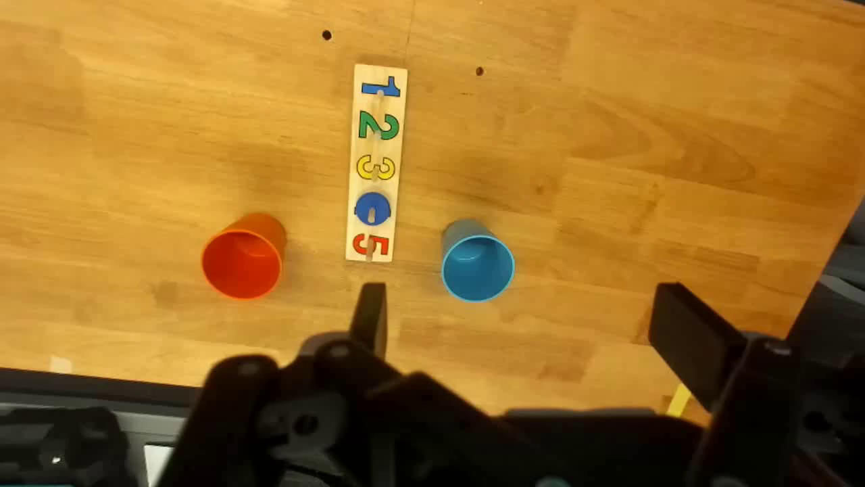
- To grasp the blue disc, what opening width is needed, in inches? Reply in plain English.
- Approximately 1.5 in.
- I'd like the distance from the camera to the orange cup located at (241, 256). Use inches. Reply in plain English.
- That's 22.0 in.
